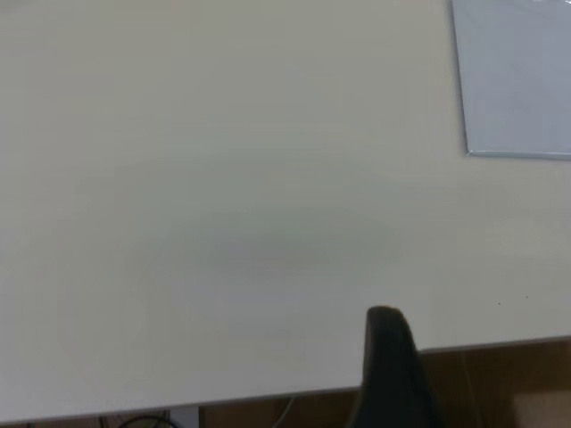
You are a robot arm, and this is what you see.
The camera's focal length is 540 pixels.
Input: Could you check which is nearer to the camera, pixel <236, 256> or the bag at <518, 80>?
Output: pixel <236, 256>
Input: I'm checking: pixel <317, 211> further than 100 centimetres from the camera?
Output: no
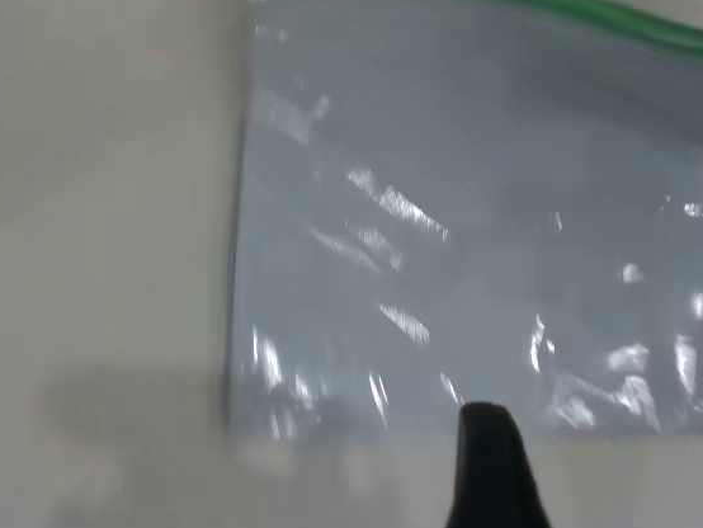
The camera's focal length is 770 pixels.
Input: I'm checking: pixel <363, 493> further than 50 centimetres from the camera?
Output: no
